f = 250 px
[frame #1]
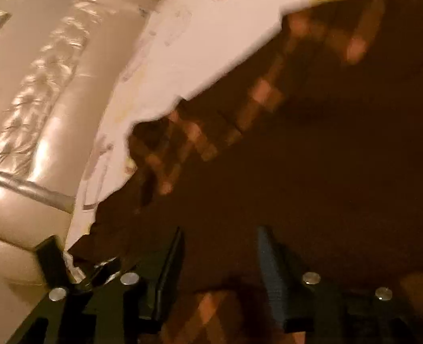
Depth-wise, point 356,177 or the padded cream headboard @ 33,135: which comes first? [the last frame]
point 356,177
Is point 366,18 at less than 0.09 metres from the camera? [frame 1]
Nope
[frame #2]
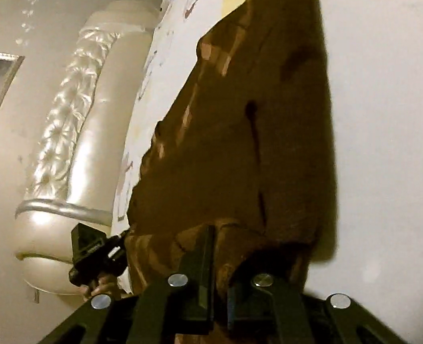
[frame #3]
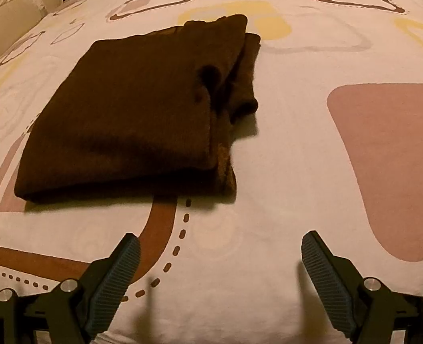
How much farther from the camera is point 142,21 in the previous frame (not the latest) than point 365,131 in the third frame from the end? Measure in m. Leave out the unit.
1.330
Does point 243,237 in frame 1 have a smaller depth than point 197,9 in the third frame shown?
Yep
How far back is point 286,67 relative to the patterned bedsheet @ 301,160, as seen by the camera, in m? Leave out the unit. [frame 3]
0.068
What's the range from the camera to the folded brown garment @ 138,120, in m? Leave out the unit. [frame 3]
0.157
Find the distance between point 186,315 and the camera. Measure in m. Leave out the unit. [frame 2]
0.065
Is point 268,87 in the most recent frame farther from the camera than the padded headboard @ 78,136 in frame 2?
Nope
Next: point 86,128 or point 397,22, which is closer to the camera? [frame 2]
point 397,22
